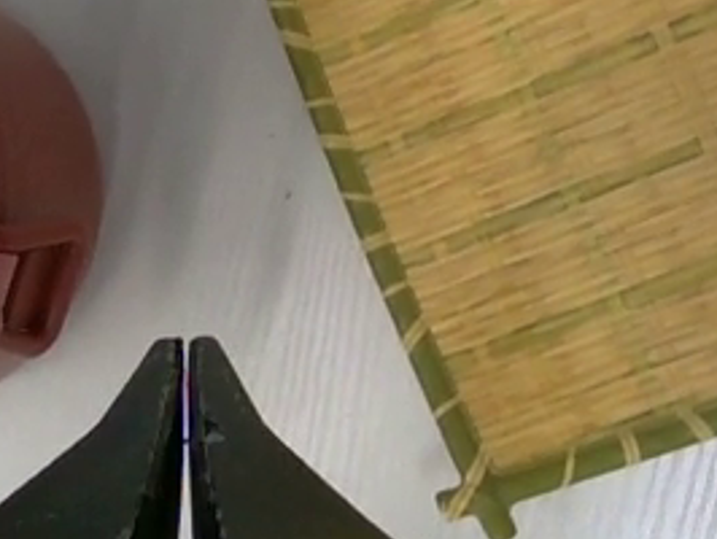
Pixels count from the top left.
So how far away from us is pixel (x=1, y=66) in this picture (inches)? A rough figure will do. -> roughly 11 inches
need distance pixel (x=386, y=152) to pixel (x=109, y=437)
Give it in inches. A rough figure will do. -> roughly 9 inches
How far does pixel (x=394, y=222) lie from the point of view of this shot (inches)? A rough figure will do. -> roughly 13 inches
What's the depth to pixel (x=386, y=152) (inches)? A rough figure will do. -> roughly 13 inches
